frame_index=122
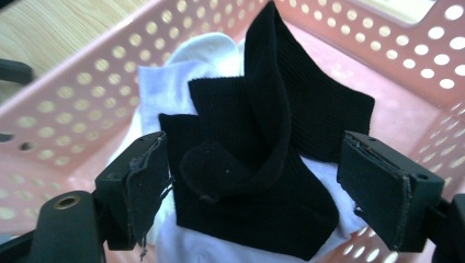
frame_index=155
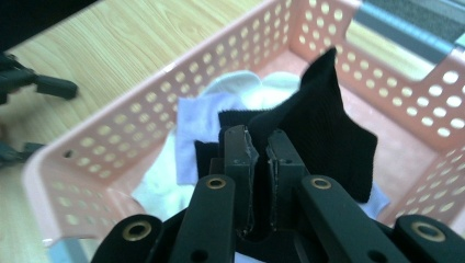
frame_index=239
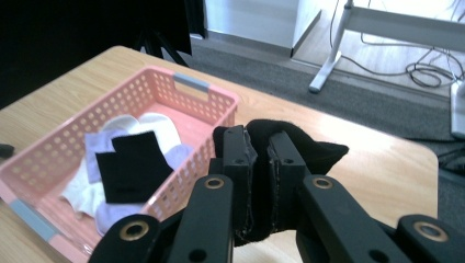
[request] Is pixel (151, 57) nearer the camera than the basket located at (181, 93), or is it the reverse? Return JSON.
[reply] {"answer": "basket located at (181, 93)"}
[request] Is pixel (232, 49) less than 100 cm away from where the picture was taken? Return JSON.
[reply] {"answer": false}
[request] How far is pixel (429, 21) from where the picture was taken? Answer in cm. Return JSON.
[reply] {"answer_cm": 128.5}
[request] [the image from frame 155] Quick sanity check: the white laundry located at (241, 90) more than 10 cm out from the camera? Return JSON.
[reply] {"answer": true}
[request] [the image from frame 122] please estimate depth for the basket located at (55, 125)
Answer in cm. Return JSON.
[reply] {"answer_cm": 16.9}
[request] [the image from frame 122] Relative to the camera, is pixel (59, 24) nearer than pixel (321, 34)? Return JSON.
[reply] {"answer": false}
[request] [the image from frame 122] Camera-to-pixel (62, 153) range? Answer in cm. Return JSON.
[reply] {"answer_cm": 18.7}
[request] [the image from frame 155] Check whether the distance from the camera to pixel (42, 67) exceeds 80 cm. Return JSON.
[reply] {"answer": false}
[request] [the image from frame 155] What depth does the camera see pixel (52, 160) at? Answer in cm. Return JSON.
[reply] {"answer_cm": 17.2}
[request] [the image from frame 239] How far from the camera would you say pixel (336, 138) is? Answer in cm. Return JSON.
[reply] {"answer_cm": 42.8}
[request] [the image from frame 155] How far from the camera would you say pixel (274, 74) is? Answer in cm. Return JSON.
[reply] {"answer_cm": 25.7}
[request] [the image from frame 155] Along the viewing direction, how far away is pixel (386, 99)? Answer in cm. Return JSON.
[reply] {"answer_cm": 23.5}
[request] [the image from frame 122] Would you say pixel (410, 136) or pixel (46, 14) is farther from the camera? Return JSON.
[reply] {"answer": "pixel (46, 14)"}
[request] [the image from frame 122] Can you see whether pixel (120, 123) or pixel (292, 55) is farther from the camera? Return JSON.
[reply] {"answer": "pixel (120, 123)"}
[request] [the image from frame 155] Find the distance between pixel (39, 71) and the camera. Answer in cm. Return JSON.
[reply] {"answer_cm": 32.2}
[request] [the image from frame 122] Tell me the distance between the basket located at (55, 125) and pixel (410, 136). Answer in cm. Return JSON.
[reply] {"answer_cm": 27.0}
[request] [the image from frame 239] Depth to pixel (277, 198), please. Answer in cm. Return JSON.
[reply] {"answer_cm": 7.8}
